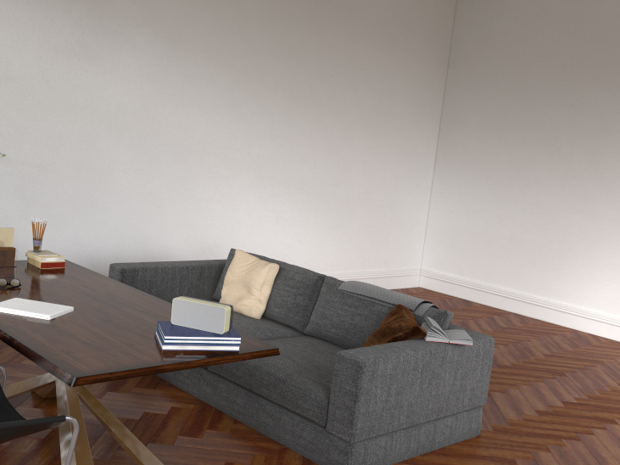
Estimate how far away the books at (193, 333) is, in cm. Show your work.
Edges: (156, 329), (240, 336)
Physical span ≈ 38.7 cm
Span in pixels = √((240 − 156)² + (336 − 329)²) = 84 px
Focal length ≈ 750 px
Depth = focal length × physical span ÷ span in pixels = 750 × 38.7 ÷ 84 = 345.5 cm
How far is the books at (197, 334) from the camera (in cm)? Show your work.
Edges: (155, 330), (240, 338)
Physical span ≈ 39.2 cm
Span in pixels = √((240 − 155)² + (338 − 330)²) = 85 px
Depth = focal length × physical span ÷ span in pixels = 750 × 39.2 ÷ 85 = 345.9 cm
